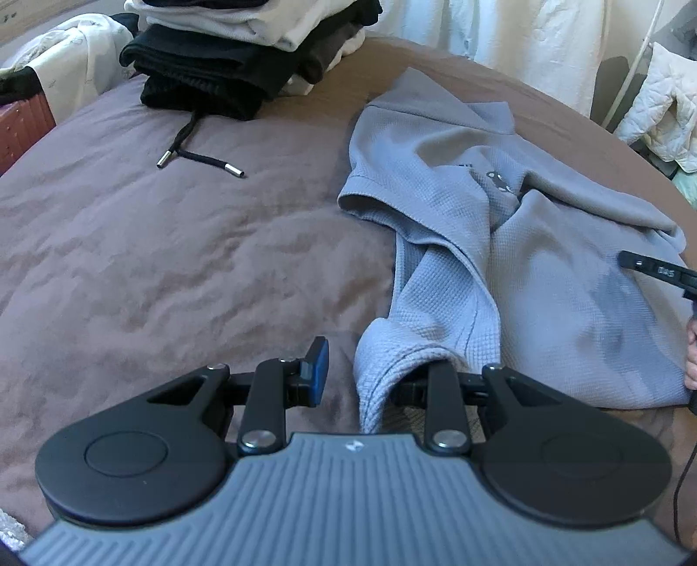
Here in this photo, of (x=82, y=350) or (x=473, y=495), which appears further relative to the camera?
(x=82, y=350)

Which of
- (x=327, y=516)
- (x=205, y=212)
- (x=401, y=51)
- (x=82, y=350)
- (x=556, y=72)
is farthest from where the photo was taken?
(x=556, y=72)

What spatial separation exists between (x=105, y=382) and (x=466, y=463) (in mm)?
207

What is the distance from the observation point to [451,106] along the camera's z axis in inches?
14.59

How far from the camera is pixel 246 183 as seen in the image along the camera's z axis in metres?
0.27

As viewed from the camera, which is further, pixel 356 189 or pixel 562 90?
pixel 562 90

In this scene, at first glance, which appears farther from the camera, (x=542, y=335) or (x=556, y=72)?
(x=556, y=72)

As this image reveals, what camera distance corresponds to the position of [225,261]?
0.22 m

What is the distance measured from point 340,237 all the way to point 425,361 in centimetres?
16.3

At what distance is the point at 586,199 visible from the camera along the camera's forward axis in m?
0.31

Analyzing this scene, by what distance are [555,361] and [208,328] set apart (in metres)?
0.24

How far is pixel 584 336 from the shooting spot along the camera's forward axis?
0.692 ft

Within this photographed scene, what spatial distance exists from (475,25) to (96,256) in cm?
103.3

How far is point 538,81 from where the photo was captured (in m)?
0.76

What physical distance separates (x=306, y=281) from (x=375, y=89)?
13.72 inches

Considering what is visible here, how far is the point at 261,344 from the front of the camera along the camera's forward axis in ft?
0.63

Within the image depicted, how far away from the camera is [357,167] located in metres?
0.27

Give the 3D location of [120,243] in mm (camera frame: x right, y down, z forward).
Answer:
(-185, -28, 210)

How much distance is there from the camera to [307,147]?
1.031ft

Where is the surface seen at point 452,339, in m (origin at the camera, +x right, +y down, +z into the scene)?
(0.061, 0.038, 0.193)

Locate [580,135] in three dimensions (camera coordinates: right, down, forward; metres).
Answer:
(0.435, -0.275, 0.468)

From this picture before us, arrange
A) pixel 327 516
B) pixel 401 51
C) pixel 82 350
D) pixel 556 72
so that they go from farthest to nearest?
pixel 556 72 → pixel 401 51 → pixel 82 350 → pixel 327 516

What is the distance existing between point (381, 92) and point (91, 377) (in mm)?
478
